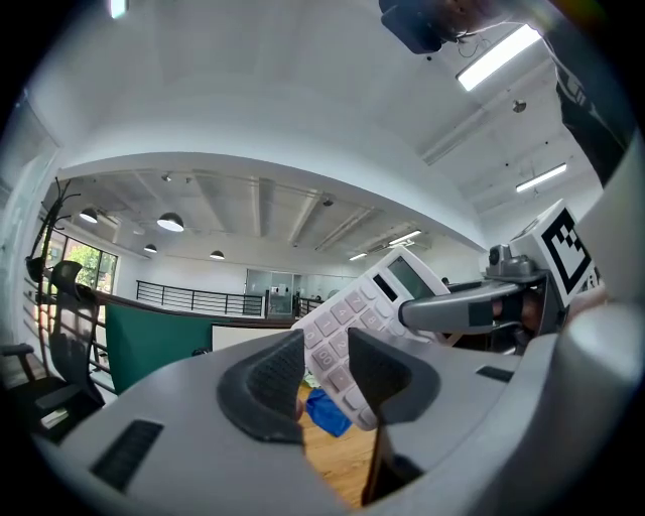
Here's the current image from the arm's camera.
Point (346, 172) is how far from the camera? Depth: 133.4cm.
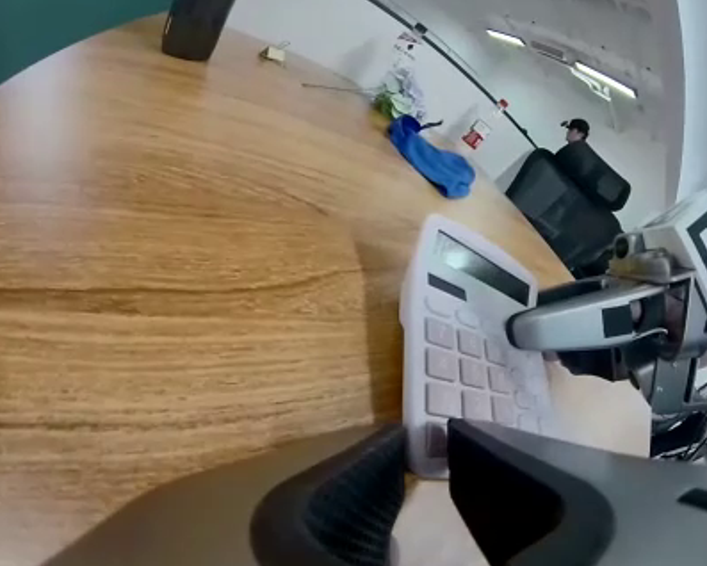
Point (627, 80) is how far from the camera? Depth: 201.1cm.
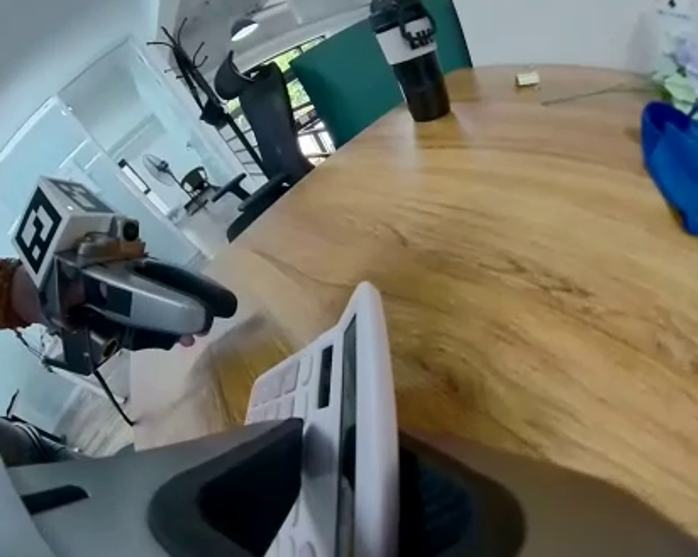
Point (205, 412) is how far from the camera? Depth: 19.2cm.
